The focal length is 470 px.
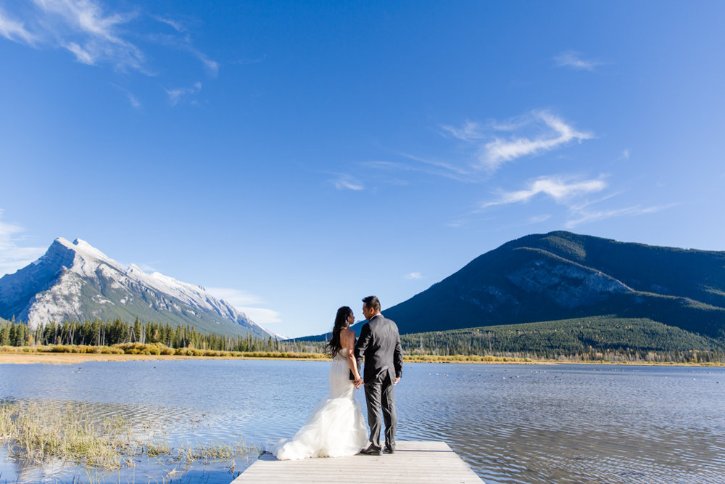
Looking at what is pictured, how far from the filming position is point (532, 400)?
125ft

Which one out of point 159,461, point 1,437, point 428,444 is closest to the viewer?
point 428,444

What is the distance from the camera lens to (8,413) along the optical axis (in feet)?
68.3

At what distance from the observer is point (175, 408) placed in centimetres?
2692

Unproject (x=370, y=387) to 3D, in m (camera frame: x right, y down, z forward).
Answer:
(0.18, 3.10, 10.01)

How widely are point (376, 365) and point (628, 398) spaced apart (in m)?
39.9

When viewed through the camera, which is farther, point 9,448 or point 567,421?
point 567,421

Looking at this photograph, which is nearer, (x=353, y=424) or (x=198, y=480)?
(x=353, y=424)

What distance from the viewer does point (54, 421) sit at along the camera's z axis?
19422mm

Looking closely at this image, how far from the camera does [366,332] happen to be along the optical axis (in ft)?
32.6

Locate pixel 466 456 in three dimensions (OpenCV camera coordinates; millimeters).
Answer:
(3610, 7447, 16328)

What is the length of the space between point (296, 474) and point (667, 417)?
95.4 feet

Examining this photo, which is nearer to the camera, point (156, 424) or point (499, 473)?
point (499, 473)

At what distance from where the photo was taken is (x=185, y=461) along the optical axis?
14414mm

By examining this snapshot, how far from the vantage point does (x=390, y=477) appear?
27.1 ft

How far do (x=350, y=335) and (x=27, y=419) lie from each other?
16400 mm

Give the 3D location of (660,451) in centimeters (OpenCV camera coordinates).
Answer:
(1155, 811, 1822)

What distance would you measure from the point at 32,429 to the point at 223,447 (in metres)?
7.23

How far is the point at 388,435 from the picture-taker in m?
10.1

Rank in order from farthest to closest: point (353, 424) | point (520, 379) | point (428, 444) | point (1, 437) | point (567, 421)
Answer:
point (520, 379) → point (567, 421) → point (1, 437) → point (428, 444) → point (353, 424)

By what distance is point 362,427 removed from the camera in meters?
10.2

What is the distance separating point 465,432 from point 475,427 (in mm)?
2202

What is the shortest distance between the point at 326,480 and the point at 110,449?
34.1 ft
